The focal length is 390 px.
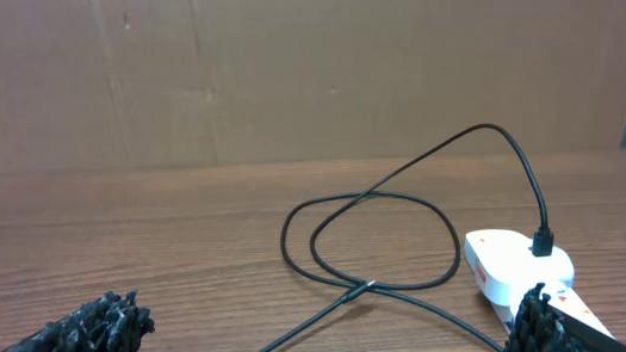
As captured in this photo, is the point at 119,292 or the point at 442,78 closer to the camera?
the point at 119,292

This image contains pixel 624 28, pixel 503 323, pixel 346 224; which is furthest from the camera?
pixel 624 28

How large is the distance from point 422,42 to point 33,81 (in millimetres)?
592

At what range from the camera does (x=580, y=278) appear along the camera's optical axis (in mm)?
350

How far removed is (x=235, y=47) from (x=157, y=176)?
237 mm

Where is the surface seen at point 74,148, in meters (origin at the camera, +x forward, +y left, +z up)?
(0.648, 0.392, 0.045)

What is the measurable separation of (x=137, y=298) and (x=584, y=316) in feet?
1.245

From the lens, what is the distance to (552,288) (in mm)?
284

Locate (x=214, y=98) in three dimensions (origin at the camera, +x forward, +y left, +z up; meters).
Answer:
(0.606, 0.153, 0.120)

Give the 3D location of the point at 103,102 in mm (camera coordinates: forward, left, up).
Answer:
(614, 327, 116)

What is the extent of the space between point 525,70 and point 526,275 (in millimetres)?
402

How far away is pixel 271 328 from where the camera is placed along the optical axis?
0.323 meters

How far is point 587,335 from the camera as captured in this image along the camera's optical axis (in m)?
0.069

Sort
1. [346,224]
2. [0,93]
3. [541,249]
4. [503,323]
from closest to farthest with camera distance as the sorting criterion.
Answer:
1. [541,249]
2. [503,323]
3. [346,224]
4. [0,93]

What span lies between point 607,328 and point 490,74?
392 millimetres

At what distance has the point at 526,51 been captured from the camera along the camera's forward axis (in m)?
0.558

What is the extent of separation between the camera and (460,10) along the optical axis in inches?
21.17

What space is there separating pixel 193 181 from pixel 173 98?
0.135 meters

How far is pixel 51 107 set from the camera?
0.621 m

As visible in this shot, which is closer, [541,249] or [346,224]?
[541,249]

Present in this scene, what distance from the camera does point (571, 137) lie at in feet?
2.002

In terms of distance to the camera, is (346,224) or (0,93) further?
(0,93)

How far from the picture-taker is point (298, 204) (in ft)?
1.667
